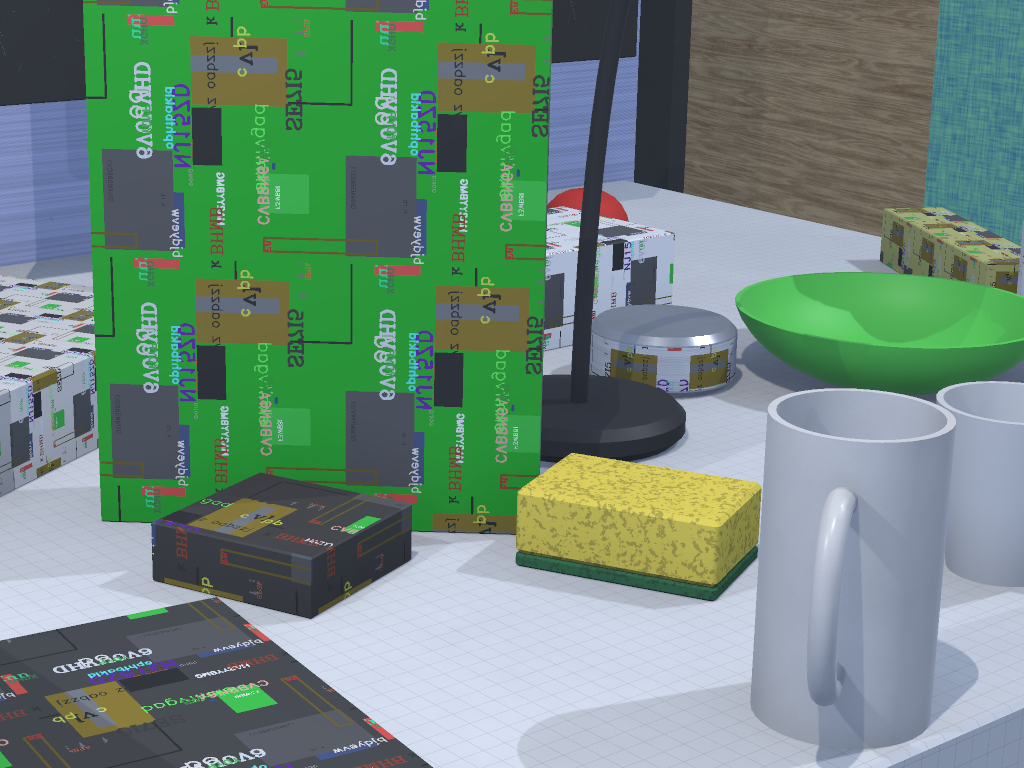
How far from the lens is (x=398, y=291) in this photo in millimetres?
896

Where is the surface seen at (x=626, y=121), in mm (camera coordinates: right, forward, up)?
(100, 1780, 229)

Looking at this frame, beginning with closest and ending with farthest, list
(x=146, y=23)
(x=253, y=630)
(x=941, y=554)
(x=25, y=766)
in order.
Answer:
1. (x=25, y=766)
2. (x=941, y=554)
3. (x=253, y=630)
4. (x=146, y=23)

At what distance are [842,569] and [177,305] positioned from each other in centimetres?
35.6

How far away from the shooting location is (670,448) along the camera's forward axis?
41.56 inches

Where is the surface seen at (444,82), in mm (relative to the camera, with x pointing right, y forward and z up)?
(-29, 870, 129)

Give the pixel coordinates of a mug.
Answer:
(862,542)

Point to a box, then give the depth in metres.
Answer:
(282,544), 0.833 metres

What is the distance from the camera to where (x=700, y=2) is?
15.123 feet

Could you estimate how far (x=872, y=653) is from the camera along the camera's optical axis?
0.715 m

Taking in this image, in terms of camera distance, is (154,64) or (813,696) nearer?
(813,696)

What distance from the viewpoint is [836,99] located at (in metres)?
4.290

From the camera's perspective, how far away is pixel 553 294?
1228 millimetres

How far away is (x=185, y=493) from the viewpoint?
0.926 m

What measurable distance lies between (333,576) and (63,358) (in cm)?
24.7

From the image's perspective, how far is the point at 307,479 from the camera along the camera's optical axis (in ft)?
3.025

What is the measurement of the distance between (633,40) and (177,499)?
752 millimetres

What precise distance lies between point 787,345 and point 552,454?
185 millimetres

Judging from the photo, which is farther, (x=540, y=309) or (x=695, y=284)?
(x=695, y=284)
